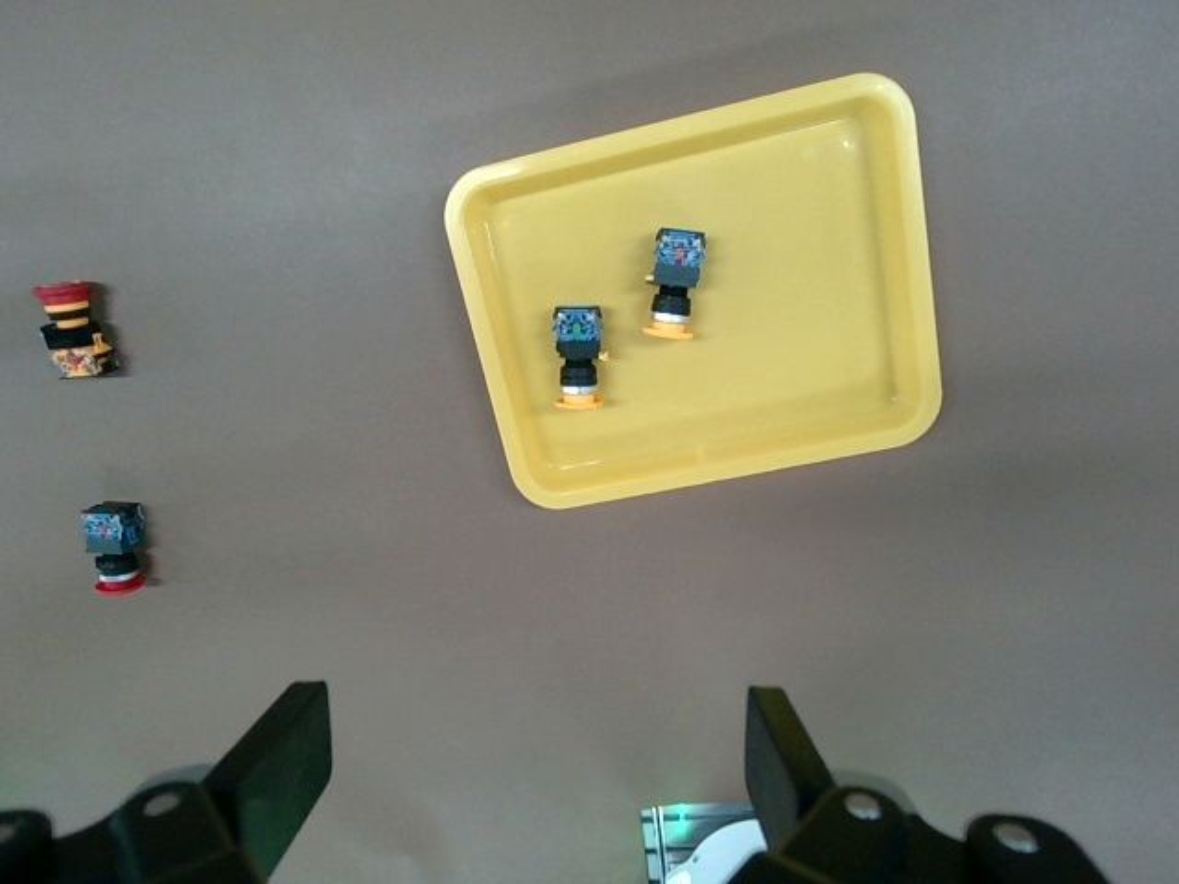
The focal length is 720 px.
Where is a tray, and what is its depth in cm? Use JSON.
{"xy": [811, 275], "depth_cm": 53.6}
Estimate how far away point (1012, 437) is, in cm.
55.8
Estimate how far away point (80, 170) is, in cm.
55.5
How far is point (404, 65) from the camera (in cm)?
51.6
